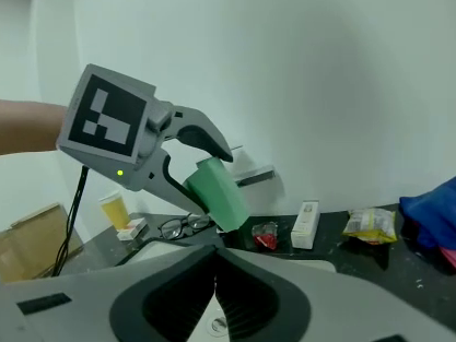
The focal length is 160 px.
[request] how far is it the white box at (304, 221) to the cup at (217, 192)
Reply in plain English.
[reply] The straight-line distance between the white box and the cup is 17.0cm.
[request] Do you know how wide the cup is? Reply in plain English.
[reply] The physical width of the cup comes out to 5.2cm.
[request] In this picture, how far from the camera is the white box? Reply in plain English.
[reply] From the viewpoint of this photo, the white box is 25.7cm away.
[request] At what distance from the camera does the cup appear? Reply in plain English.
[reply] The picture puts the cup at a depth of 20.7cm.
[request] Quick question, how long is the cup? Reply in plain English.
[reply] The true length of the cup, not its pixel size, is 9.7cm.
